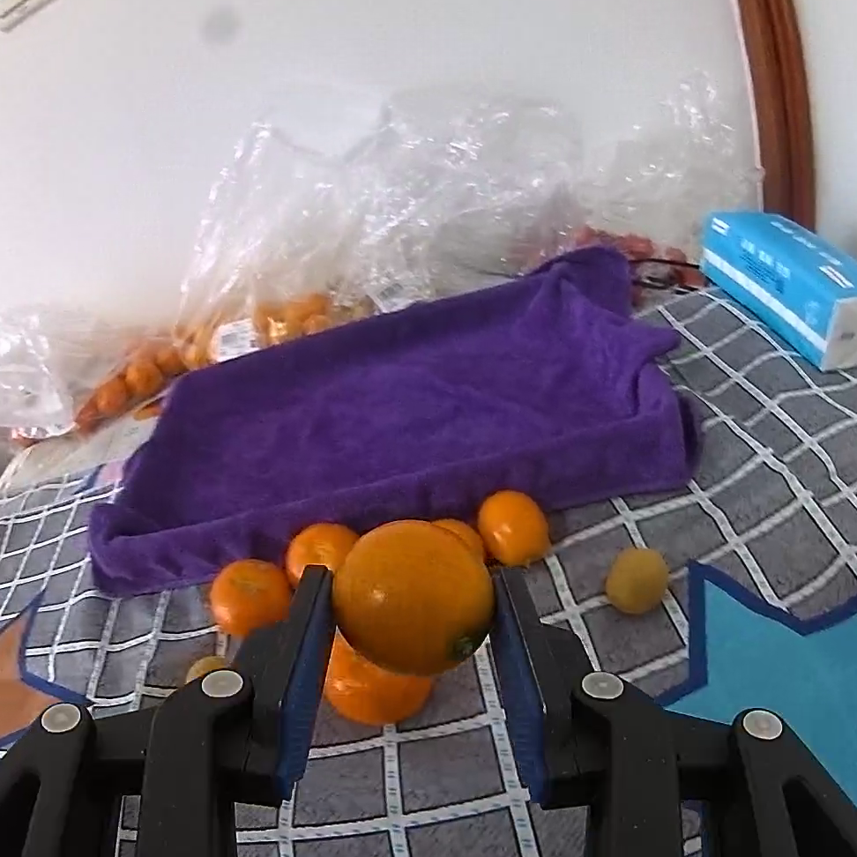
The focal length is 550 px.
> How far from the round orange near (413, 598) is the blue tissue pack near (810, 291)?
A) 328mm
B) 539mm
A)
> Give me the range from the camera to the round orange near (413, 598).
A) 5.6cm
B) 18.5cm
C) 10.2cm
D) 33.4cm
C)
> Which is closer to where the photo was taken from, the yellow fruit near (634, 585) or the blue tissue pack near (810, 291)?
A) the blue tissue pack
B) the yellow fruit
B)
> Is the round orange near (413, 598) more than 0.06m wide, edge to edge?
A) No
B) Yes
A)
